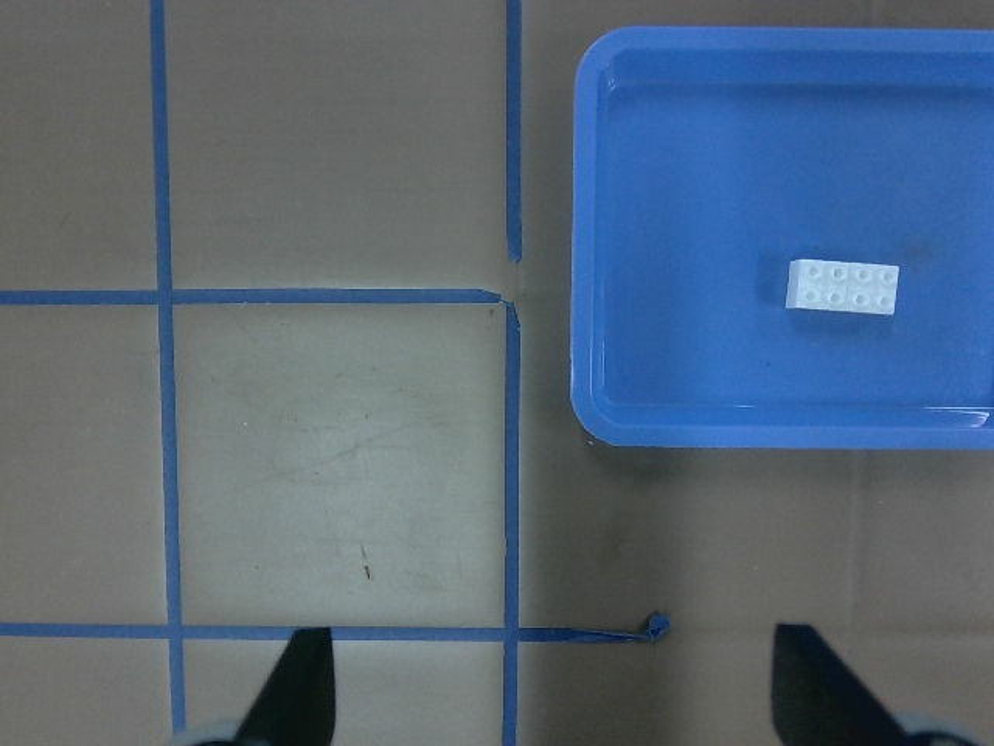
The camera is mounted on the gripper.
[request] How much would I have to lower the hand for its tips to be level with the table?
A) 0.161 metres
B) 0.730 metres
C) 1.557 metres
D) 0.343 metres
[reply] D
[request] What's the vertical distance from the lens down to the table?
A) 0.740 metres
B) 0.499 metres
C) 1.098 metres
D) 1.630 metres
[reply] B
